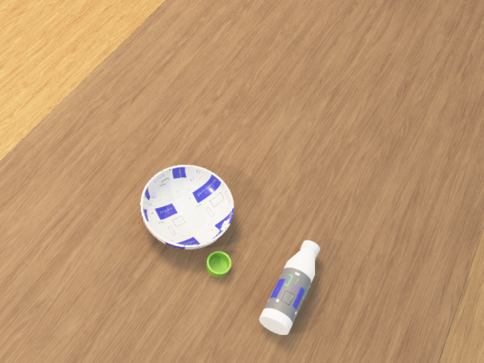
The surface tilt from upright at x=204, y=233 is 63°.
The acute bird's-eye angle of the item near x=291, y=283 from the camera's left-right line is 63°.
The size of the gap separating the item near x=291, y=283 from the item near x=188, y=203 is 111 millimetres.
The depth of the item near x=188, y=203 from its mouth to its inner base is 41 millimetres.
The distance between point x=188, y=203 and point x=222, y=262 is 121 millimetres.
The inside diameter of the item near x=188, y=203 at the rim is 146 millimetres.
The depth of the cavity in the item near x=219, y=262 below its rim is 16 millimetres.
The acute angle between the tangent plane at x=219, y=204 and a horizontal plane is 38°.
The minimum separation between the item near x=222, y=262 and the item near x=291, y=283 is 77 millimetres.
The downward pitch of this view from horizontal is 58°.
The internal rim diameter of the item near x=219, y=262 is 33 millimetres.
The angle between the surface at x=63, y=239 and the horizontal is 0°.
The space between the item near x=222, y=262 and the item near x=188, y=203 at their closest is 15 millimetres.
